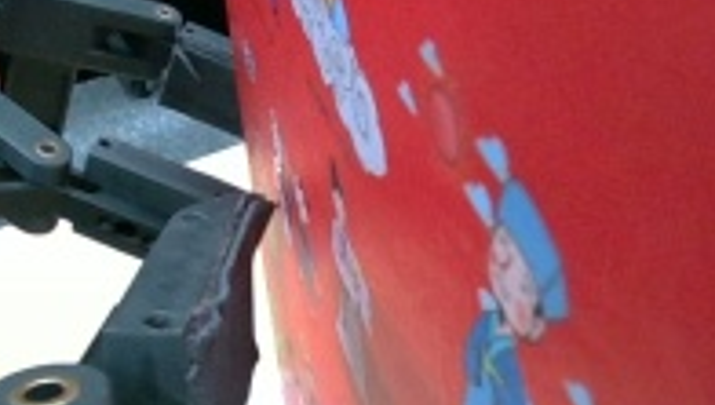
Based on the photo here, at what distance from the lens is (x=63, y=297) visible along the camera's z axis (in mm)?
375

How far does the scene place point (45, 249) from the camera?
0.401 m

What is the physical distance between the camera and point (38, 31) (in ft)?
0.665

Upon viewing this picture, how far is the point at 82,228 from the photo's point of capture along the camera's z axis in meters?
0.168

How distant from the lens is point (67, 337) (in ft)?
1.166

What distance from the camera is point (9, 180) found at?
6.22 inches

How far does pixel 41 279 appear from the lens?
38.4 centimetres

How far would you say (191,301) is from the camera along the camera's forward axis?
86 millimetres
